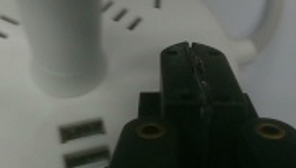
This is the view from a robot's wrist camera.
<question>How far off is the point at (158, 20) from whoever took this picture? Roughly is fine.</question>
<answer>130 mm</answer>
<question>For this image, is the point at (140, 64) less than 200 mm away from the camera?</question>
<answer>yes</answer>
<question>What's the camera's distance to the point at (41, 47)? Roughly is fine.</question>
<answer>96 mm</answer>
